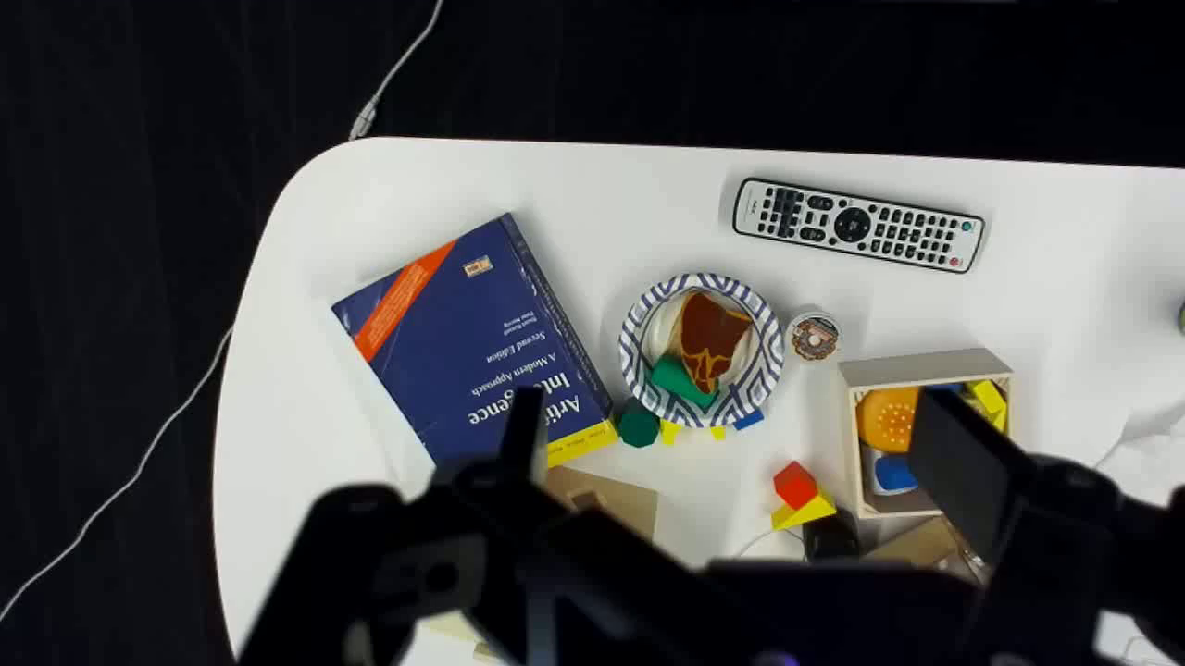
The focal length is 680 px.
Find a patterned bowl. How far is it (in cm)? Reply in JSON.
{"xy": [751, 377], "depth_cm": 63.3}
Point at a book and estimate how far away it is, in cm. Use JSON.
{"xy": [458, 326], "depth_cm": 63.9}
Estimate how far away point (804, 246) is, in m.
0.60
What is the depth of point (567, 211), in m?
0.64
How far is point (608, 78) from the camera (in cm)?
132.8
